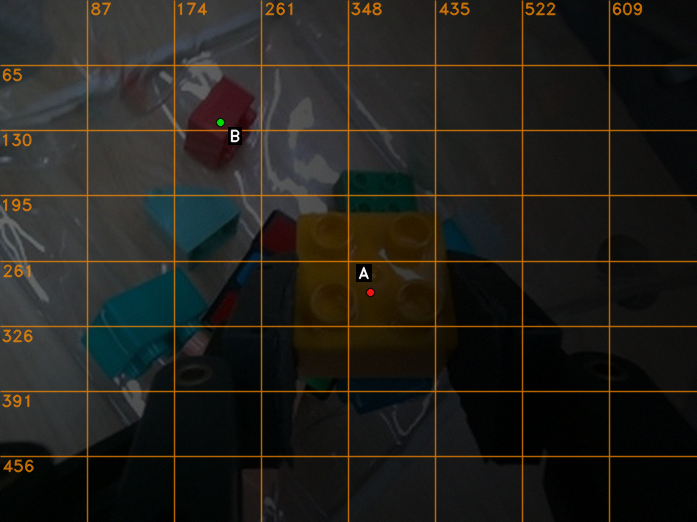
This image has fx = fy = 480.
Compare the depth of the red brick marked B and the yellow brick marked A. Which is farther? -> The red brick
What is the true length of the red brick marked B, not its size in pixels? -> ~4.1 cm
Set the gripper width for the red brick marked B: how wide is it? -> ~2.6 cm
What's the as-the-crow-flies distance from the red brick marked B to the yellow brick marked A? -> ~16.7 cm
